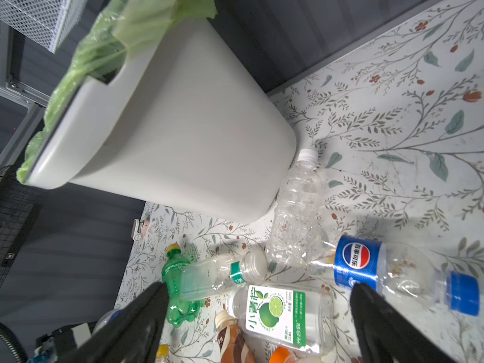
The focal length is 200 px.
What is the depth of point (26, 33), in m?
0.319
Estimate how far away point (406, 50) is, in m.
0.316
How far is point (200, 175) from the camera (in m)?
0.257
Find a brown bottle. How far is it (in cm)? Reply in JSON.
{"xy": [232, 330], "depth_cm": 31.3}
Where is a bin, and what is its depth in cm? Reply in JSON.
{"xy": [178, 136], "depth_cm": 21.9}
